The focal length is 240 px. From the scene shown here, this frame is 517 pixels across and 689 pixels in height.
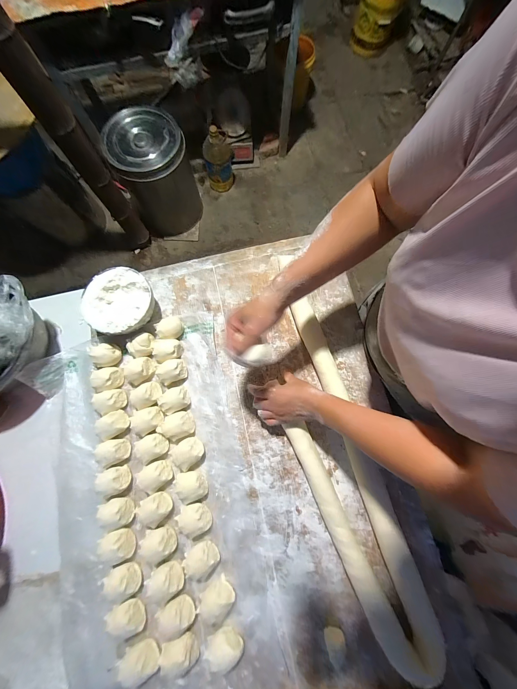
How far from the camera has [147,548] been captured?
0.44 metres

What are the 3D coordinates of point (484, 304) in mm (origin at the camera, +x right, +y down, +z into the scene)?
(189, -33, 204)

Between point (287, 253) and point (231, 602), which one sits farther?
point (287, 253)

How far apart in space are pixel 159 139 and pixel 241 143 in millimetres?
650

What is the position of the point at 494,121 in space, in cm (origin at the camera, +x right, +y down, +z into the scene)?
(16.1, -15.2, 16.6)

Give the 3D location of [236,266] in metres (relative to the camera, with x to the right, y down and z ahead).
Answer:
(-0.052, -0.188, 0.585)

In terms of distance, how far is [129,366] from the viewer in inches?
20.01

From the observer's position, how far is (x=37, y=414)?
21.88 inches

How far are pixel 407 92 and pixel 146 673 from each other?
10.634 feet

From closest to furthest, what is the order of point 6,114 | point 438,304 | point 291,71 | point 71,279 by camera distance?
point 438,304
point 6,114
point 291,71
point 71,279

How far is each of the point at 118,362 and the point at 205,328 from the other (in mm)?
205

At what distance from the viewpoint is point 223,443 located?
50.3cm

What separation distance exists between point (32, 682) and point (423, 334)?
0.89 meters

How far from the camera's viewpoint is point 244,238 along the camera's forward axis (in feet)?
5.48

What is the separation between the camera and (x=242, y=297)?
569 mm

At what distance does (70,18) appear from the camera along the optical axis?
0.86 meters

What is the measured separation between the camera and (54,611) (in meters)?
0.47

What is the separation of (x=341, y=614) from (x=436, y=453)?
0.40 meters

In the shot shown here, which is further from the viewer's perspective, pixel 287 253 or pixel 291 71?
pixel 291 71

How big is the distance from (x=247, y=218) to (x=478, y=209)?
5.449ft

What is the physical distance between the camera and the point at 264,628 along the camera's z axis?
17.24 inches

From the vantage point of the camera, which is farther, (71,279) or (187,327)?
(71,279)

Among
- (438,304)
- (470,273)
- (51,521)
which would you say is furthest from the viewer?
(51,521)
